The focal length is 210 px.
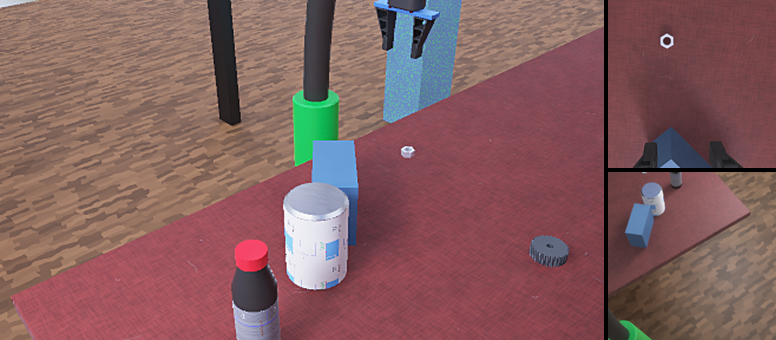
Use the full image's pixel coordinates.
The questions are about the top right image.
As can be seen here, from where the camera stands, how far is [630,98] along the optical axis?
34.6cm

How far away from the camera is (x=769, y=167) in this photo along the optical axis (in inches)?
16.21

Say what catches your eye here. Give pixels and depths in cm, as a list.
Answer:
- nut [666, 45]: 31.5 cm

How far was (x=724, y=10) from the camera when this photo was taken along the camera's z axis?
319 mm

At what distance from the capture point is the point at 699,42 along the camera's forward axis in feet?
1.079

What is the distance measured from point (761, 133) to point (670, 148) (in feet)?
0.574

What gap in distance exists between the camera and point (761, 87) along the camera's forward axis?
14.23 inches

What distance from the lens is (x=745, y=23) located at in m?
0.328

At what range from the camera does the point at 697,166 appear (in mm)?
343

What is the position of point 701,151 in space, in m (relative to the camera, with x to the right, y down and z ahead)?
(0.017, 0.126, 0.389)

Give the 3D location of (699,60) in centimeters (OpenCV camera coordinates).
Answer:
(1.1, -3.8, 33.7)

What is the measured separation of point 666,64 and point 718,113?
125 millimetres

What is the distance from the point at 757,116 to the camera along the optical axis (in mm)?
377
